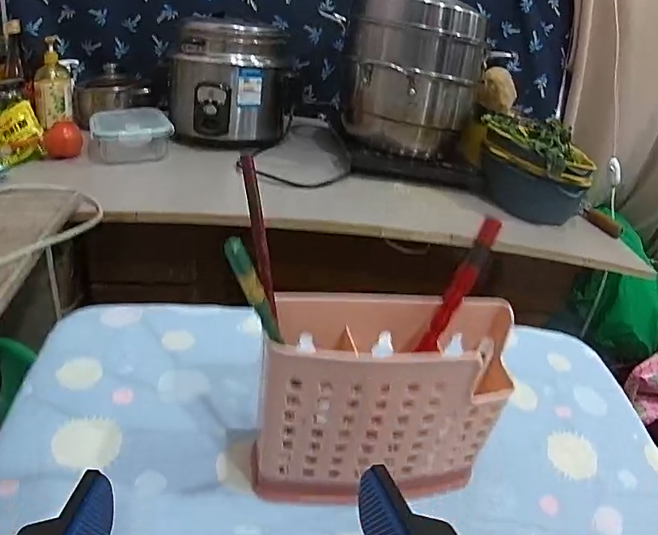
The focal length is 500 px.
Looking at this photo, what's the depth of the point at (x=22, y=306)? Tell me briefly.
Its depth is about 67.6 cm.

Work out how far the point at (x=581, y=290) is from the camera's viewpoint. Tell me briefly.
Depth: 104.1 cm.

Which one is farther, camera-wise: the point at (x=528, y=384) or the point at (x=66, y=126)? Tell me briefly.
The point at (x=66, y=126) sits farther back.

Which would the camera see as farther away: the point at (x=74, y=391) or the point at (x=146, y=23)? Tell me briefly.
The point at (x=146, y=23) is further away.

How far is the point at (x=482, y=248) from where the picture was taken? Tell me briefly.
I'd say 33.8 cm.

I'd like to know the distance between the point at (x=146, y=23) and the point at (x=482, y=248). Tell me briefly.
They're about 107.0 cm apart.

